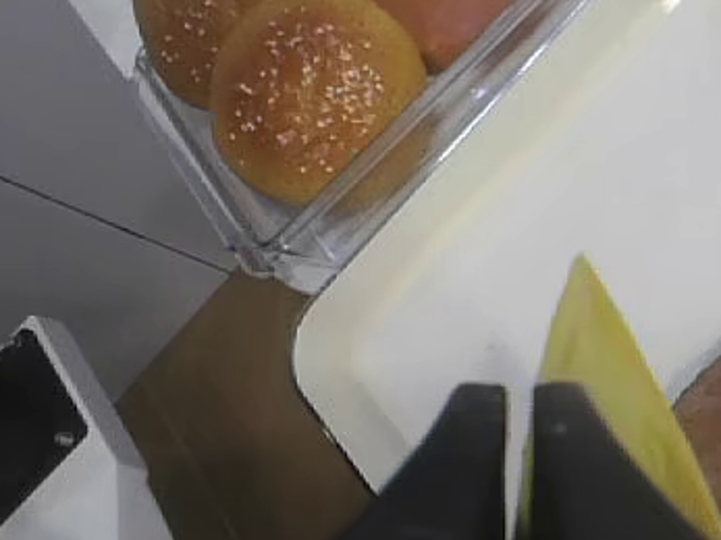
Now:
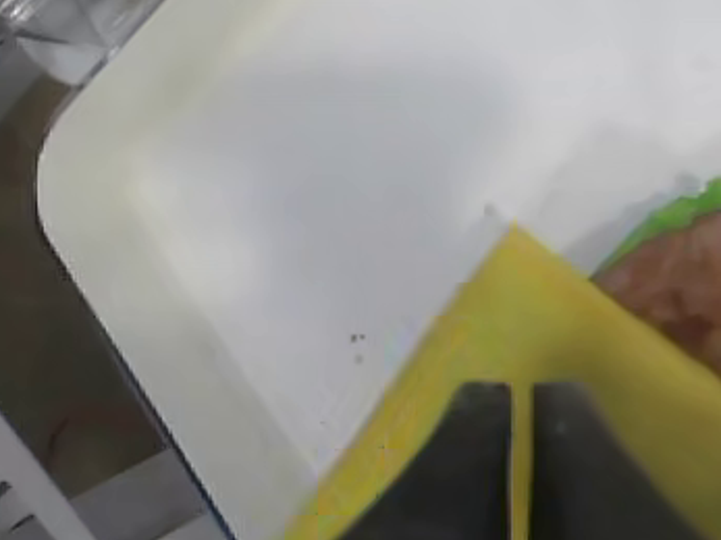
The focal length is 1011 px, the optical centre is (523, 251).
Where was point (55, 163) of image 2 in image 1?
[302, 346]
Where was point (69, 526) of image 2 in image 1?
out of view
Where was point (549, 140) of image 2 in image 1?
[658, 297]
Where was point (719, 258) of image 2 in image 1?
out of view
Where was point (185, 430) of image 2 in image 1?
hidden
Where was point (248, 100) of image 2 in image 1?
[438, 290]
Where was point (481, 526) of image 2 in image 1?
on the gripper
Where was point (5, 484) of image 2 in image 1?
out of view
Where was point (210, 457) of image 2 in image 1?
out of view
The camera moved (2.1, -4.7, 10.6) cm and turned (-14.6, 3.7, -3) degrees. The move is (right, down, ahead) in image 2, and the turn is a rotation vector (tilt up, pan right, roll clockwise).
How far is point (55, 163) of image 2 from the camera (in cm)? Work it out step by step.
Match in image 1: (302, 346)
Lens distortion: small
With the camera's turn undone = (302, 346) rotated by (14.6, -3.7, 3) degrees = (232, 72)
Shift in x = 232 - 55 = 177 px
Pixels from centre = 232 - 523 = -291 px
Depth = (focal length * move right - pixels from centre * move ahead) / shift = (1011 * 2.1 - (-291) * 10.6) / 177 = (2123.1 - (-3084.6)) / 177 = 5207.7 / 177 = 29.4 cm
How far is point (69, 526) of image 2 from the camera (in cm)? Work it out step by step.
Match in image 1: out of view, so can't triangulate
Depth ~ 57.0 cm
